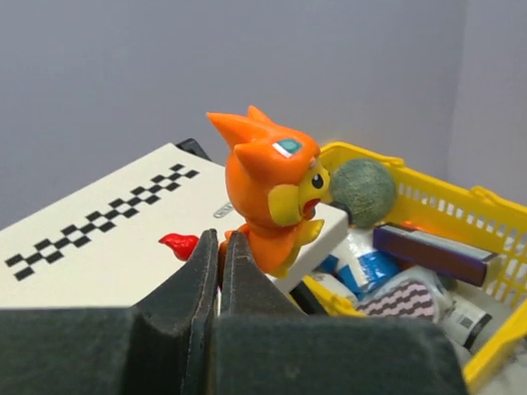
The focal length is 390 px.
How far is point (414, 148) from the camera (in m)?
0.926
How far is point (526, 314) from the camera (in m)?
0.420
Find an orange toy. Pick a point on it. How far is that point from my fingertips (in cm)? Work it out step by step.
Where the fingertips would meet: at (226, 240), depth ≈ 14.9 cm
Orange toy: at (277, 180), depth ≈ 13.3 cm
Ahead = object depth - fingertip depth = 13.3 - 14.9 = -1.6 cm
Right of the fingertips ≈ 1.8 cm
Down from the fingertips ≈ -2.2 cm
Straight-line distance = sqrt(ahead^2 + right^2 + down^2) = sqrt((-1.6)^2 + 1.8^2 + (-2.2)^2) = 3.3 cm
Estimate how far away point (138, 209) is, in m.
0.360
